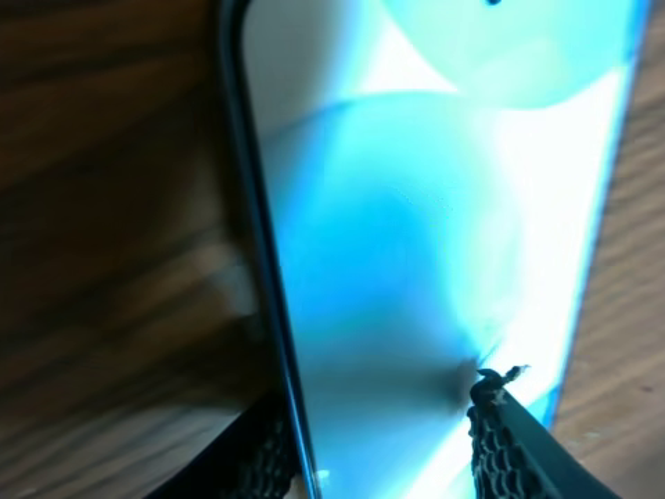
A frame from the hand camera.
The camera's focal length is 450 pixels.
| L/R of the phone w.r.t. gripper | Right |
| Up or down in image to aim the jaws at the phone | Up |
